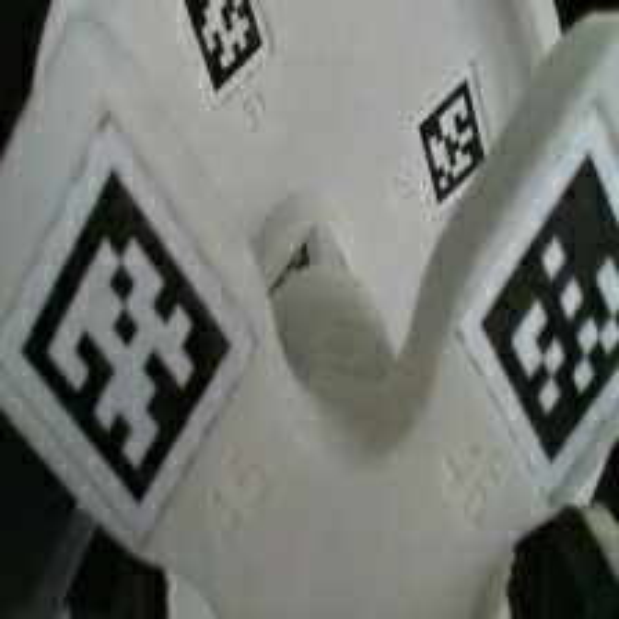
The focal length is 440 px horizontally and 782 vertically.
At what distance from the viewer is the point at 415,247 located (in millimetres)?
178

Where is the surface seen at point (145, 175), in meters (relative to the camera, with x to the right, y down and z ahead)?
(-0.019, -0.008, 0.049)

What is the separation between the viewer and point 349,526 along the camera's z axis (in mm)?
62

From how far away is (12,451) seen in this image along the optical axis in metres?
0.184

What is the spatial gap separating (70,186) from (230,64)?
0.118 meters

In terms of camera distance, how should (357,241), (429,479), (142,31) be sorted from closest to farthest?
(429,479), (142,31), (357,241)

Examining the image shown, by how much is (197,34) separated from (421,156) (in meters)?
0.088

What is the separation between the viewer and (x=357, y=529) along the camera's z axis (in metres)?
0.062

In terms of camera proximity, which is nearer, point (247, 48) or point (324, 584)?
point (324, 584)

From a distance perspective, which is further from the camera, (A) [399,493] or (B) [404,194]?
(B) [404,194]

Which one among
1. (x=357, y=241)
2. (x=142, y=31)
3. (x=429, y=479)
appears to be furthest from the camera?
(x=357, y=241)

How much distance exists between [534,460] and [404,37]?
12.2 cm

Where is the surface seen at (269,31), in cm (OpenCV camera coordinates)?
(-1.6, -5.6, 15.8)

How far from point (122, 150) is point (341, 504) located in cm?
3.7

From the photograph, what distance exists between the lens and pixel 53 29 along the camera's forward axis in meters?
0.150

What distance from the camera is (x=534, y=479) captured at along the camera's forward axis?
0.061 metres

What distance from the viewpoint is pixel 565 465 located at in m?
0.060

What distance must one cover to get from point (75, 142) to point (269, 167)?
12.1cm

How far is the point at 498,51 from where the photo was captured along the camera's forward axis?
0.542ft

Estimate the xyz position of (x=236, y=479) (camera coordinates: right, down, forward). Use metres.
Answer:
(-0.010, 0.013, 0.059)

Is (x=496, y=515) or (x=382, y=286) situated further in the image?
(x=382, y=286)

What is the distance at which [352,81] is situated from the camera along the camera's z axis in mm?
164
